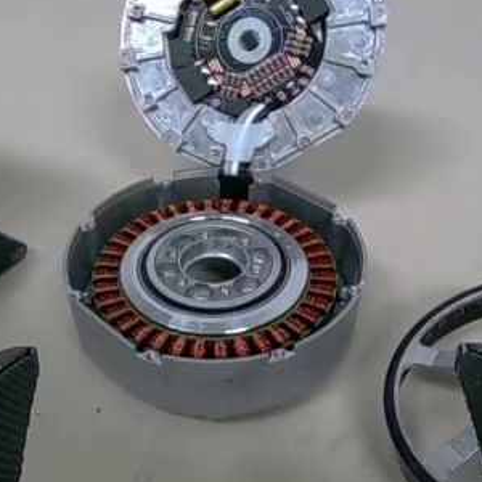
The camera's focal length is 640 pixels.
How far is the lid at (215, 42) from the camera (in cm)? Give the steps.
True span ≈ 9.1 cm
Endpoints: (121, 42), (384, 42)
Span in the image = 384 - 121 = 263 px
Depth = focal length × true span / span in the image = 640 × 9.1 / 263 = 22.1 cm
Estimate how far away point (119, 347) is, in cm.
17.5
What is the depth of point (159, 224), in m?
0.214
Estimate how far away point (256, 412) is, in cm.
18.6
